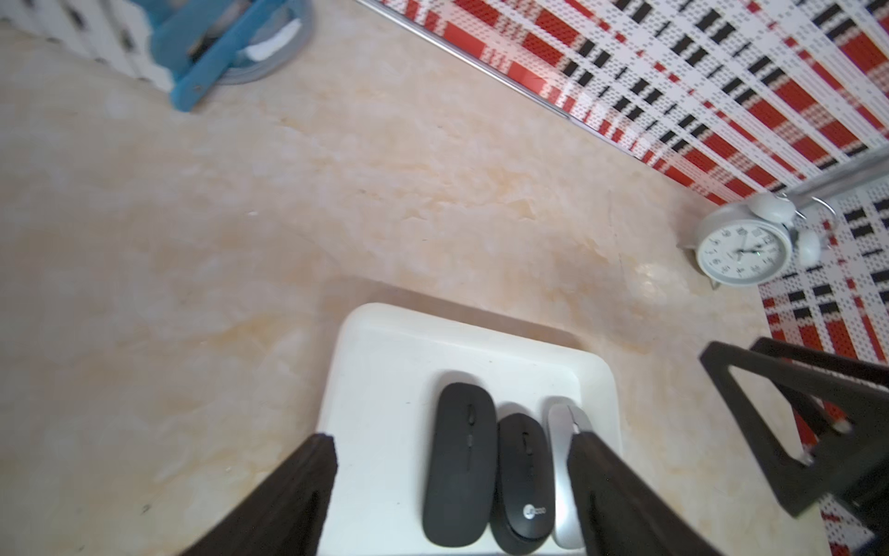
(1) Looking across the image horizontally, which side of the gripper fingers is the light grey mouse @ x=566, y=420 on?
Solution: right
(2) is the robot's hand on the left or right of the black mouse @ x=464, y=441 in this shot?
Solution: left
